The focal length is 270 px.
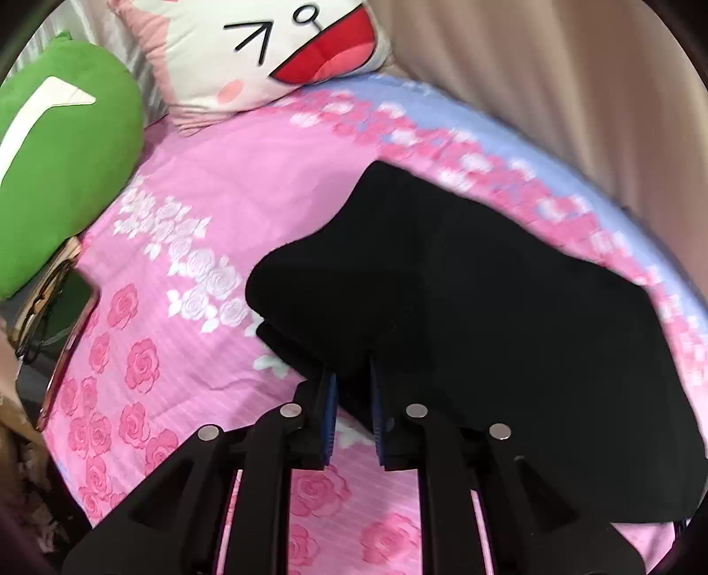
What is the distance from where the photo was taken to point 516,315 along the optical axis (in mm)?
134

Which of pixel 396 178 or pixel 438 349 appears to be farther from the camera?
pixel 396 178

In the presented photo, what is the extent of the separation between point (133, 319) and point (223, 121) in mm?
257

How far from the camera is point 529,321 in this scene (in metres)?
0.133

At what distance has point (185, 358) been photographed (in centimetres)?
13.8

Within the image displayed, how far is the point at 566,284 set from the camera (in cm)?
14.9

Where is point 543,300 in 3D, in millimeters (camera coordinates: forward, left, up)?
(140, -119, -7)

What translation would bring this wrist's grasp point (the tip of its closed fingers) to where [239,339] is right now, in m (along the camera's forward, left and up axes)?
(0.013, 0.065, 0.006)

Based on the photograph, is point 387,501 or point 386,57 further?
point 386,57

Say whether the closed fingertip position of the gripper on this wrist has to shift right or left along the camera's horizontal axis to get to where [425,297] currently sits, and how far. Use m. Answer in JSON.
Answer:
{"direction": "right", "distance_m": 0.037}

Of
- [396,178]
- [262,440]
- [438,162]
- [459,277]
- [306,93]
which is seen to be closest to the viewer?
[262,440]

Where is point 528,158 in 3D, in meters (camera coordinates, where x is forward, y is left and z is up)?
(0.300, -0.255, 0.191)

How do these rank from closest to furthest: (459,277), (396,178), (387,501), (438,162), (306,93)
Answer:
(387,501) → (459,277) → (396,178) → (438,162) → (306,93)

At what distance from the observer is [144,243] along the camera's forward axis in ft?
0.565

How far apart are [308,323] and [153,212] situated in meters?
0.189

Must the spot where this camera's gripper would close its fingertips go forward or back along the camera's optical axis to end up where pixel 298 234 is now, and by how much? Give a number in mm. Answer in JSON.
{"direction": "forward", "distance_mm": 49}

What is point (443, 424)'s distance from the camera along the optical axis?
67mm

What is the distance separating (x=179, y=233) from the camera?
174mm

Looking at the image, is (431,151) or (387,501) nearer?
(387,501)

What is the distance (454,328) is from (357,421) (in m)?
0.068

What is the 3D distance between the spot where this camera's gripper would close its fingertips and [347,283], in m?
0.038

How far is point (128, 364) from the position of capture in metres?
0.132

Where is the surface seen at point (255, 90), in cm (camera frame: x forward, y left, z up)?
(28.0, 13.3, 27.0)

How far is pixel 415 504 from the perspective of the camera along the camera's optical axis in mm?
104

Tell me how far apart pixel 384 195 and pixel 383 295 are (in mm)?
76

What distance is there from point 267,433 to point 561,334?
16.7 centimetres

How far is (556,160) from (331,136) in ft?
1.172
